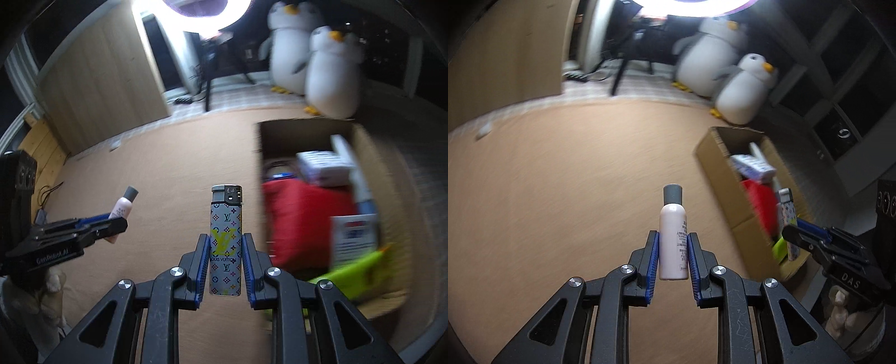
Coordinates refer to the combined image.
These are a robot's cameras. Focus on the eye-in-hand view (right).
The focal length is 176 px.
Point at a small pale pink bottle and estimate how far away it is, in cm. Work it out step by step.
Position in the image: (673, 238)
Edge pixels: (659, 232), (687, 232)
Size in the image = 687 - 659 = 28 px
True size ~ 1.9 cm
Distance = focal length * true size / size in the image = 176 * 1.9 / 28 = 11.9 cm
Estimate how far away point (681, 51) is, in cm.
37.2
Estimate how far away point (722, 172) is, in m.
0.238
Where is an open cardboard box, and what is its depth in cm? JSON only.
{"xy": [724, 168], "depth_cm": 23.4}
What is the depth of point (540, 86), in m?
0.239
